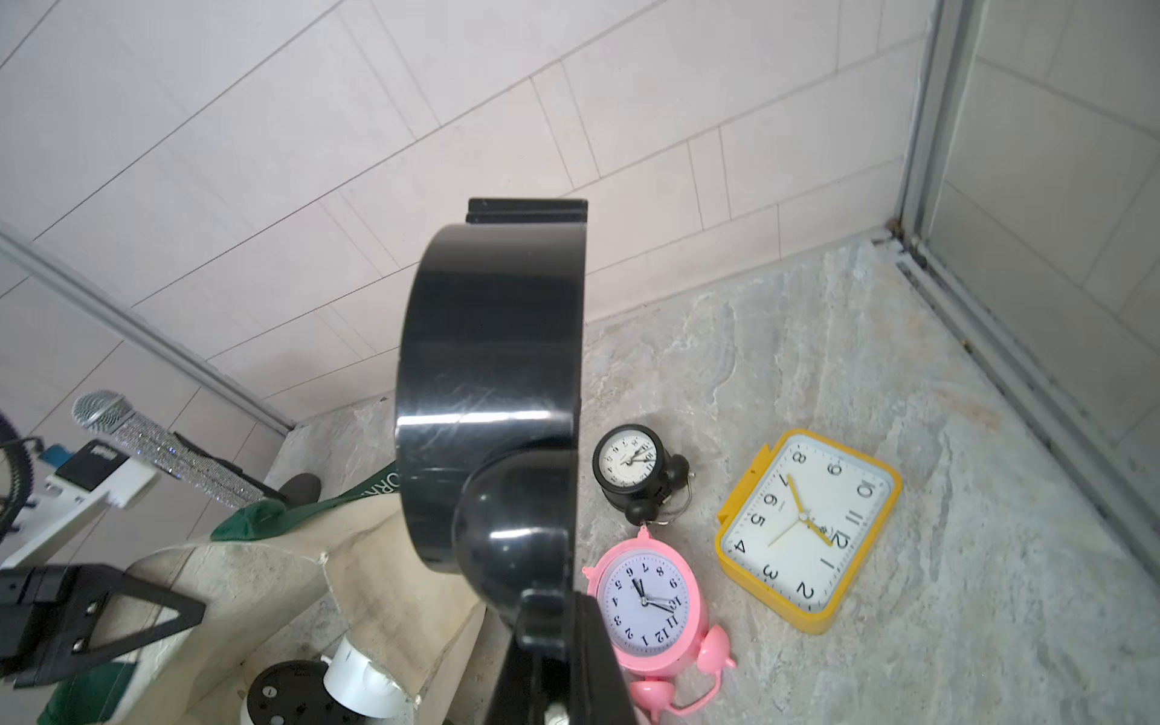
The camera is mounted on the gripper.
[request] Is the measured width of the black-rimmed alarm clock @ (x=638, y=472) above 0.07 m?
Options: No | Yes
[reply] Yes
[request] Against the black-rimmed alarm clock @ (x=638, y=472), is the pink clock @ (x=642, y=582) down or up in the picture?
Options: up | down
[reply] down
